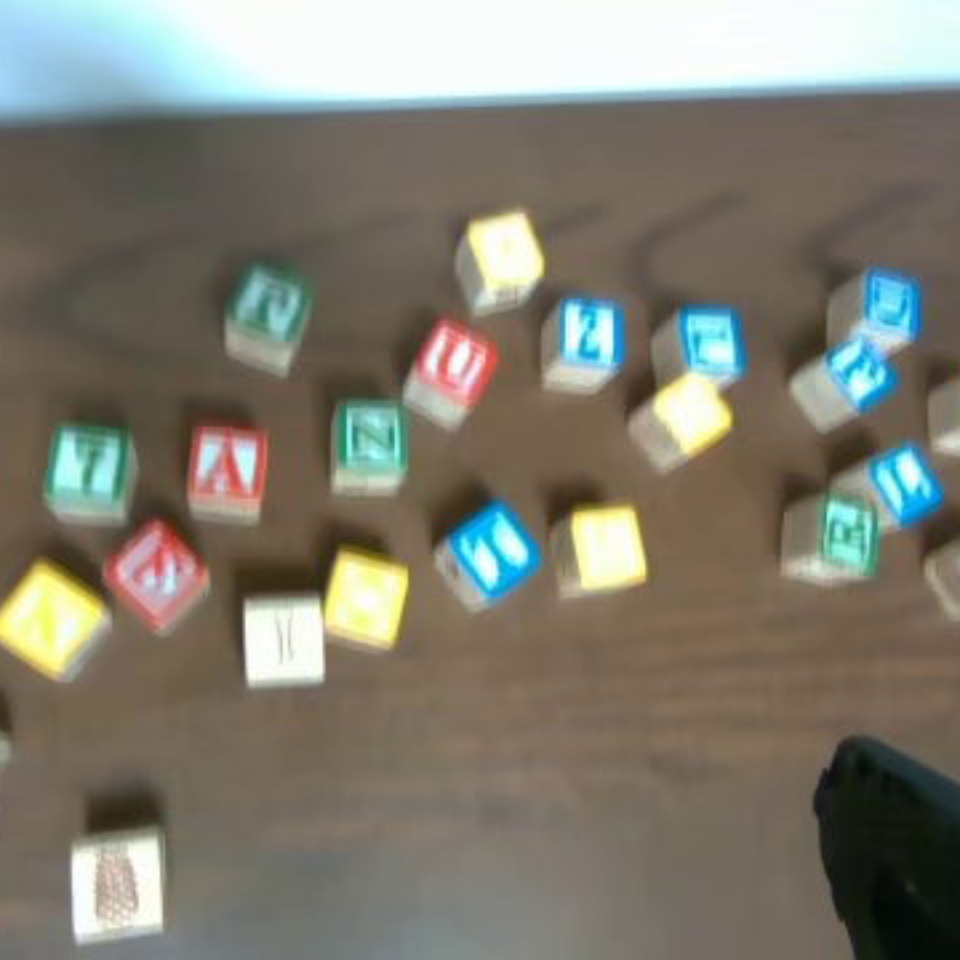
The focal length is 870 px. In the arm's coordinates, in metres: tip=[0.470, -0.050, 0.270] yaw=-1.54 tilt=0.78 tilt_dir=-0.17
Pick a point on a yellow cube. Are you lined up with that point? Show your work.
Yellow cube: pixel (369, 577)
Where the gripper would land if it went straight down: (265, 763)
Error right in the image ≈ 0.036 m
Error up in the image ≈ 0.071 m
Image right, in the arm's axes = (cos(yaw), sin(yaw)) = (cos(-1.54), sin(-1.54)) = (0.031, -1.000)
Image up, in the arm's axes = (-sin(yaw), cos(yaw)) = (1.000, 0.031)
Move = error right * image right + error up * image up = 0.036 * (0.031, -1.000) + 0.071 * (1.000, 0.031) = (0.072, -0.034) m
New position = tip + move = (0.470, -0.050) + (0.072, -0.034) = (0.542, -0.084) m
Distance to move = sqrt(0.072^2 + (-0.034)^2) = 0.080 m
Lined up (within 0.02 m)? 0.080 >= 0.02, so no
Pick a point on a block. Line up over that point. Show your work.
Block: pixel (54, 617)
Where the gripper would land if it went straight down: (265, 763)
Error right in the image ≈ -0.081 m
Error up in the image ≈ 0.052 m
Image right, in the arm's axes = (cos(yaw), sin(yaw)) = (cos(-1.54), sin(-1.54)) = (0.031, -1.000)
Image up, in the arm's axes = (-sin(yaw), cos(yaw)) = (1.000, 0.031)
Move = error right * image right + error up * image up = -0.081 * (0.031, -1.000) + 0.052 * (1.000, 0.031) = (0.049, 0.083) m
New position = tip + move = (0.470, -0.050) + (0.049, 0.083) = (0.519, 0.033) m
Distance to move = sqrt(0.049^2 + 0.083^2) = 0.096 m
Lined up to begin with (within 0.02 m)? 0.096 >= 0.02, so no
